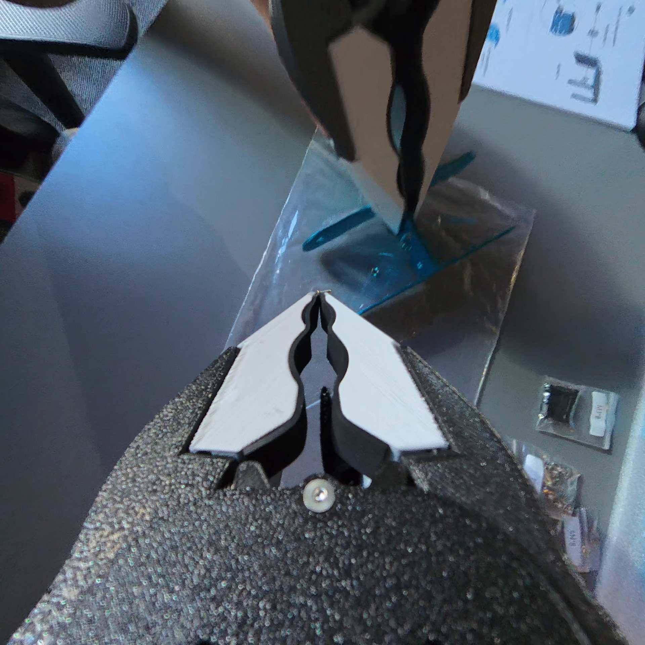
The distance between the camera and point (643, 225) comes out to 0.215 m.
Point (25, 178) appears at a camera distance of 0.287 m.
Depth comparison of point (118, 302) and point (420, 165): the farther is point (118, 302).
The distance separating point (118, 302) and point (303, 54) is roughly 0.168 m.
The camera is separated from point (277, 144) by 0.194 m.
